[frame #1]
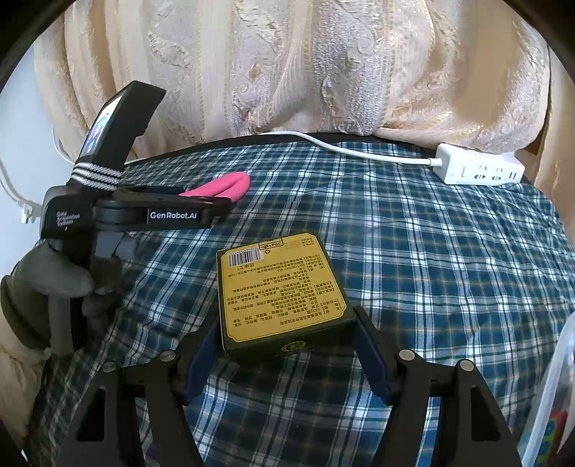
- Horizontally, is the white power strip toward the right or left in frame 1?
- right
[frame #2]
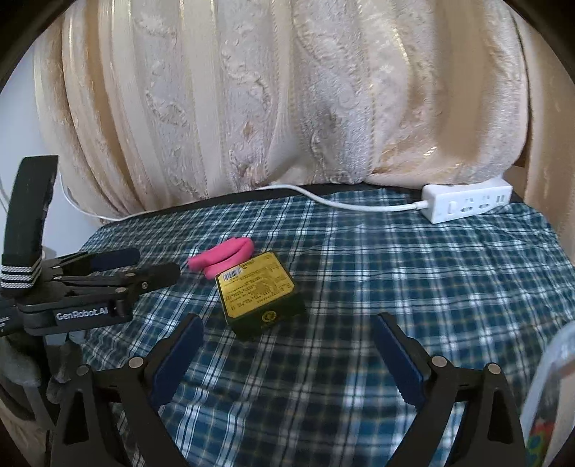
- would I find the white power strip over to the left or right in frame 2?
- right
